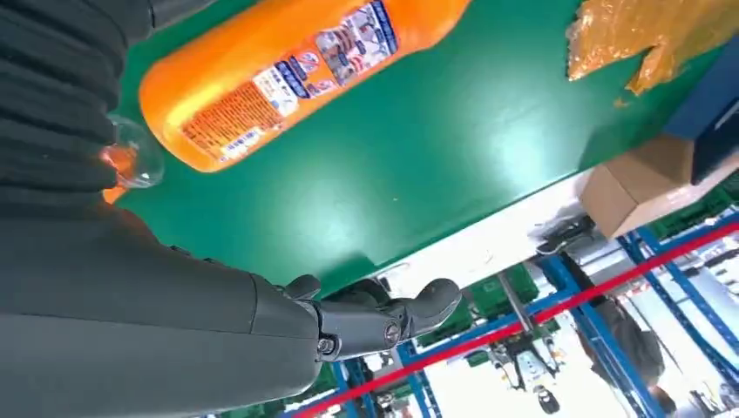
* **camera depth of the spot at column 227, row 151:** 28.4 cm.
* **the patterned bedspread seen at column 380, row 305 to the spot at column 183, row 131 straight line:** Not in this picture.
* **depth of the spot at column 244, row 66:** 24.4 cm.
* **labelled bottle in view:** YES.
